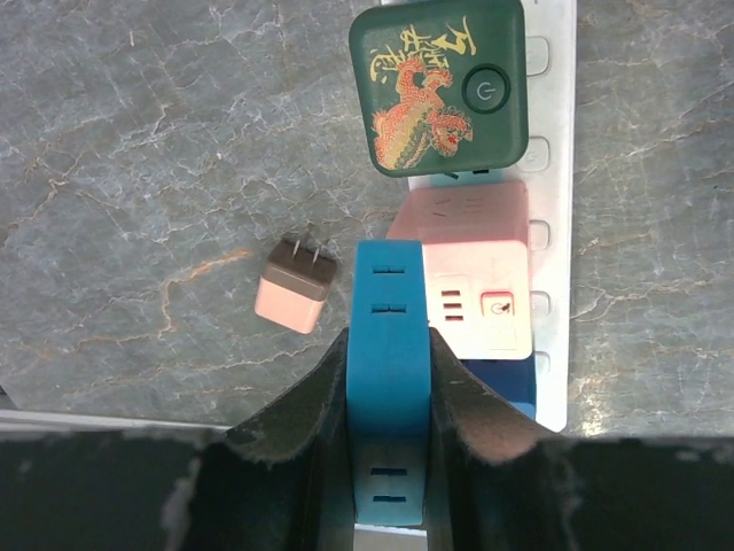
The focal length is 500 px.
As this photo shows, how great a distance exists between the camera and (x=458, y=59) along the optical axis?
15.6 cm

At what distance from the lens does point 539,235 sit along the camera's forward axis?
0.790ft

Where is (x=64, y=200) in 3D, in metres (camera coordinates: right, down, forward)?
(-0.199, -0.050, 0.338)

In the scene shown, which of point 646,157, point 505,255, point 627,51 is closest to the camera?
point 505,255

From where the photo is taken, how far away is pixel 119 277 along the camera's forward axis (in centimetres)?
36.5

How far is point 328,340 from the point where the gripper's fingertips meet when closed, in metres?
0.21

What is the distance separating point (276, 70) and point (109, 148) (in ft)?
0.40

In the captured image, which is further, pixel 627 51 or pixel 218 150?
pixel 218 150

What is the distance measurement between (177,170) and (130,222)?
5.9cm

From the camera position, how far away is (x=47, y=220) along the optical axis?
13.85 inches

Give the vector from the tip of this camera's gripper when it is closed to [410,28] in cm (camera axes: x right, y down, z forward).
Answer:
(0.6, -9.6, 0.5)

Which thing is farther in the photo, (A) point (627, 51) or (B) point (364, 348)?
(A) point (627, 51)

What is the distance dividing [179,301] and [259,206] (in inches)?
4.27

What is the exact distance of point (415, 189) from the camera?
0.796 ft

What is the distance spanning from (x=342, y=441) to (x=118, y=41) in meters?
0.27

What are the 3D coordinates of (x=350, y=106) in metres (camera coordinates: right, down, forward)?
(-0.009, -0.089, 0.261)

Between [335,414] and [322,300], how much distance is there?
213 mm

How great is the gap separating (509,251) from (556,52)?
88 mm

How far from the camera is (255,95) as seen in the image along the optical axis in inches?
10.62

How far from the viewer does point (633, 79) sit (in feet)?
0.73

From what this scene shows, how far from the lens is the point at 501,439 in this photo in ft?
0.23

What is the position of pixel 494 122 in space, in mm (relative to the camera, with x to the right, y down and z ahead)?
(43, -51, 163)

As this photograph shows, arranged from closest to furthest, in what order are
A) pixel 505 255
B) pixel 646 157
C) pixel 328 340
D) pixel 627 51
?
pixel 505 255 → pixel 627 51 → pixel 646 157 → pixel 328 340

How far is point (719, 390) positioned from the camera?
302mm

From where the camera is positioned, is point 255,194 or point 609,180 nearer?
point 609,180

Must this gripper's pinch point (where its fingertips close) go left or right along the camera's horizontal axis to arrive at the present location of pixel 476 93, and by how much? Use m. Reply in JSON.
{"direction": "right", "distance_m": 0.028}

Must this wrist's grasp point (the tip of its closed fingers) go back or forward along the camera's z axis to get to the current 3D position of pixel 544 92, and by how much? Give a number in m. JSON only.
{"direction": "forward", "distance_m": 0.059}
